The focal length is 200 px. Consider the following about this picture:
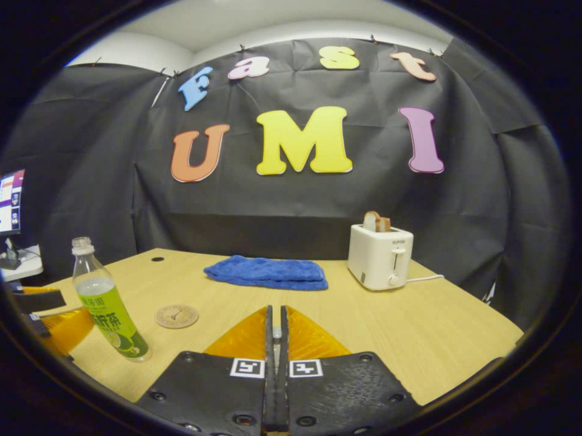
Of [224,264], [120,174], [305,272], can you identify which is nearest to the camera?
[305,272]

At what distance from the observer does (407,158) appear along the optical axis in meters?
0.58

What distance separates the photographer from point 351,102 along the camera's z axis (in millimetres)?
631

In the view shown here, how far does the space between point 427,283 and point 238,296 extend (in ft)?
1.75

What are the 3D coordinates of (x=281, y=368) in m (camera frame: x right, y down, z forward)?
(-0.003, 0.079, 0.064)

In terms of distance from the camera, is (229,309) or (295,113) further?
(295,113)

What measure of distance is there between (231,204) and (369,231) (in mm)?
531

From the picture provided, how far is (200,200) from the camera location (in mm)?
778

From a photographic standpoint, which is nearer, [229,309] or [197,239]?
[229,309]

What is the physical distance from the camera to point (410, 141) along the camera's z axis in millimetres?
567

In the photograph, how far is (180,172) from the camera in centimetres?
80.0

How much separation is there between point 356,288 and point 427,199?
0.46m

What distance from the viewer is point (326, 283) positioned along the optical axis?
494 millimetres

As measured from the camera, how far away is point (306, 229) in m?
0.70

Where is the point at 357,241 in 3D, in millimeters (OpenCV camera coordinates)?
(202, 80, 555)

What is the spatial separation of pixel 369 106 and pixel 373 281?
721 mm

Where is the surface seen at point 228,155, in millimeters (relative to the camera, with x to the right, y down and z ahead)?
(-260, -305, 754)

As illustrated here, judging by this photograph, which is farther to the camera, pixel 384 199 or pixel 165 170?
pixel 165 170

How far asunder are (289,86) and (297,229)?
2.385 ft

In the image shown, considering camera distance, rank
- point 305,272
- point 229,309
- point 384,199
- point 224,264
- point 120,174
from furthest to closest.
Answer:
point 120,174, point 384,199, point 224,264, point 305,272, point 229,309

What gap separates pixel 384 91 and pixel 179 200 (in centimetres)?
108.8

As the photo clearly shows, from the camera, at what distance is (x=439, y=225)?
59.2 cm

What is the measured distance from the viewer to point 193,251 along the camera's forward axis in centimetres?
80.4
